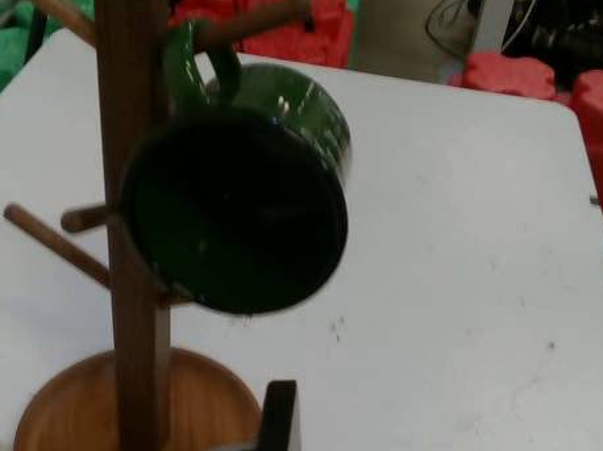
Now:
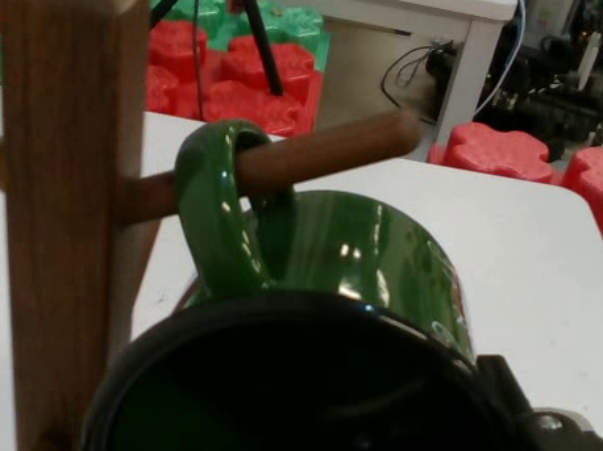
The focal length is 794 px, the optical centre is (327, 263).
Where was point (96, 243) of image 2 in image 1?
[145, 74]
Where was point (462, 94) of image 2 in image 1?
[489, 28]
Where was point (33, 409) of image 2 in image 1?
[114, 182]
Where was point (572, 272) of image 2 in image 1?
[552, 171]
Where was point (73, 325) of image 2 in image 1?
[134, 126]
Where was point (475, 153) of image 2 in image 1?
[486, 76]
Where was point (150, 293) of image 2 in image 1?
hidden
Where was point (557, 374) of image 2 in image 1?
[526, 247]
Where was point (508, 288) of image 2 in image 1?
[494, 184]
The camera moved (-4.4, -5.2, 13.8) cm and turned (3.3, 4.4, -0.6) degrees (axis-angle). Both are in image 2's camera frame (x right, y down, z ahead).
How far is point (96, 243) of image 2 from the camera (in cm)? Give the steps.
Match in image 1: (145, 74)
Lens distortion: small
With the camera's turn undone = (145, 74) rotated by (-3.3, -4.4, 0.6) degrees = (84, 116)
Parallax in y = 116 - 243 = -127 px
Pixels from centre = 116 - 263 = -147 px
Depth = (focal length × move down - pixels from centre × move ahead) / parallax = (794 × (-5.2) - (-147) × 13.8) / (-127) = (-4128.8 - (-2028.6)) / (-127) = -2100.2 / (-127) = 16.5 cm
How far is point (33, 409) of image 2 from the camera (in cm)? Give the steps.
Match in image 1: (114, 182)
Lens distortion: small
With the camera's turn undone = (114, 182) rotated by (-3.3, -4.4, 0.6) degrees = (49, 224)
Parallax in y = 224 - 409 = -185 px
Pixels from centre = 224 - 263 = -39 px
Depth = (focal length × move down - pixels from centre × move ahead) / parallax = (794 × (-5.2) - (-39) × 13.8) / (-185) = (-4128.8 - (-538.2)) / (-185) = -3590.6 / (-185) = 19.4 cm
